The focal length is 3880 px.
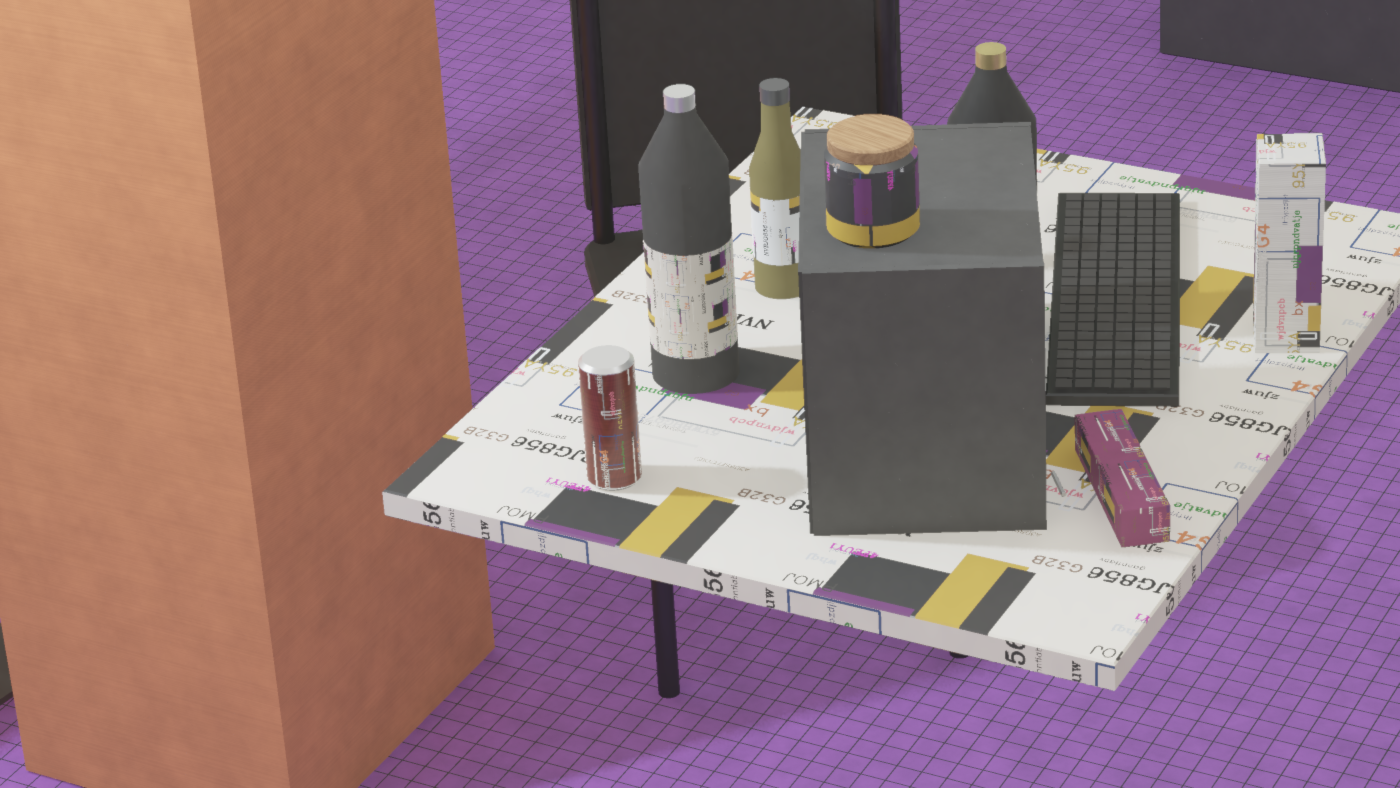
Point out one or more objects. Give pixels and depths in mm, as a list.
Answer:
- box (1122, 478): 3588 mm
- bottle (775, 196): 3948 mm

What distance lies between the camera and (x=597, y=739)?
191.71 inches

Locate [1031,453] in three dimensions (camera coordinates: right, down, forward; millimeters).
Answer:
(304, 55, 3552)

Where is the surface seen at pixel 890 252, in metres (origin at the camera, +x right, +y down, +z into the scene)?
(0.172, -0.128, 3.494)

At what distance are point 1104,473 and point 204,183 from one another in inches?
46.05

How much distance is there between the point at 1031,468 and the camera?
356.0cm

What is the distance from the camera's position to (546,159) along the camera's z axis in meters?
6.301

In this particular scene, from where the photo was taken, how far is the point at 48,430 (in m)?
4.557

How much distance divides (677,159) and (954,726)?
1338 millimetres

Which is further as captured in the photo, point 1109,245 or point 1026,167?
point 1109,245

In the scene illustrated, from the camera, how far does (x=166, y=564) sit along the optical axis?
4570 millimetres

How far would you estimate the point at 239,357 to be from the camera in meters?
4.365

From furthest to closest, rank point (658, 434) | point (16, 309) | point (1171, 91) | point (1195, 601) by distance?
point (1171, 91) > point (1195, 601) > point (16, 309) > point (658, 434)

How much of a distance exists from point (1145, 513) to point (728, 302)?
0.508 meters

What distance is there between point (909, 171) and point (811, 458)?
28.6 cm

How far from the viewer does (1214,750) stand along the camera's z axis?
4780 mm

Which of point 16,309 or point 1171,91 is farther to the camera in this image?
point 1171,91

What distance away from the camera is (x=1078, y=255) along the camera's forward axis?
4.021 meters
